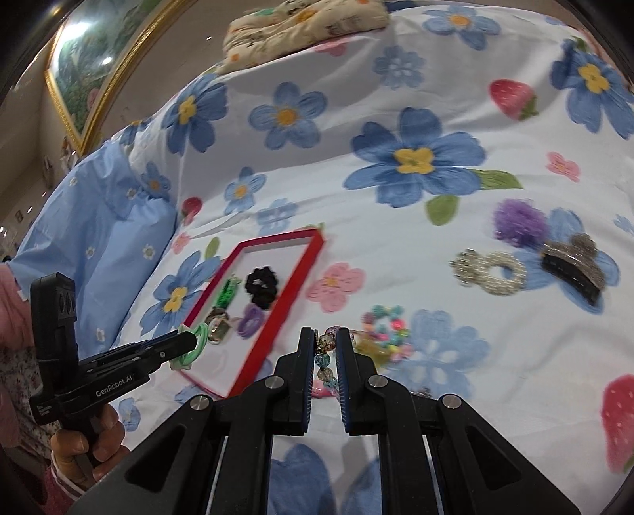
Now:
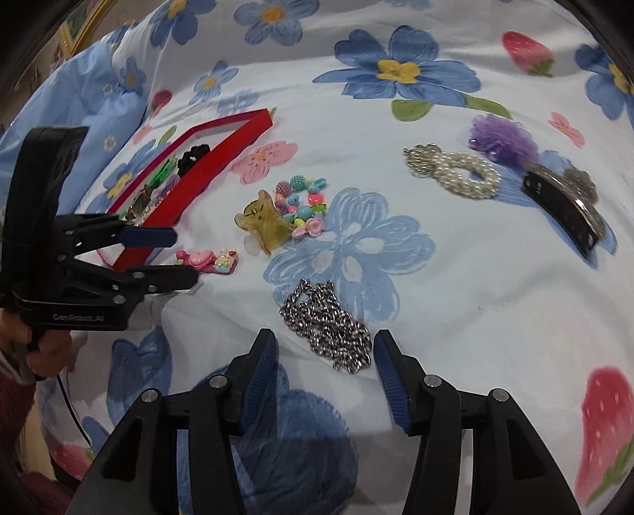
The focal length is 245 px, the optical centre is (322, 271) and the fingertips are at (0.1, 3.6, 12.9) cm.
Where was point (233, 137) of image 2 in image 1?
[301, 265]
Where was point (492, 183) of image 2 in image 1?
[520, 278]
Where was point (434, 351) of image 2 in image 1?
[498, 416]
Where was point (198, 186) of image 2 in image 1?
[282, 317]
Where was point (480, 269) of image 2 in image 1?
[520, 351]
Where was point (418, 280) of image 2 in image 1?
[482, 371]
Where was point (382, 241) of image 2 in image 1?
[456, 352]
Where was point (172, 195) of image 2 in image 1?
[265, 331]
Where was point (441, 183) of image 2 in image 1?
[484, 288]
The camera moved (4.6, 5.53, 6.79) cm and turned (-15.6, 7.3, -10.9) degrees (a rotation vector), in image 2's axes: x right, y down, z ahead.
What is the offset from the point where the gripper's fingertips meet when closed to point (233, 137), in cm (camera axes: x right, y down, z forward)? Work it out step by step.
Same point in image 1: (301, 265)
Lens distortion: too large to triangulate
Depth ≈ 25.4 cm
Right of the camera ≈ -11.0 cm
Down from the camera ≈ -16.5 cm
From the fingertips = (right, down, depth) − fingertips = (-11.0, -16.5, 25.4) − (0.1, 3.6, 12.9) = (-11.1, -20.1, 12.5) cm
Would the fingertips close on that exact spot? no
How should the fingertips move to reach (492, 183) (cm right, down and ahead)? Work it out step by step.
Same point in image 1: (520, 278)
Lens distortion: too large to triangulate
Depth ≈ 14.9 cm
Right of the camera ≈ 13.4 cm
Down from the camera ≈ -7.0 cm
From the fingertips = (right, down, depth) − fingertips = (13.4, -7.0, 14.9) − (0.1, 3.6, 12.9) = (13.3, -10.6, 2.0) cm
Would the fingertips close on that exact spot? no
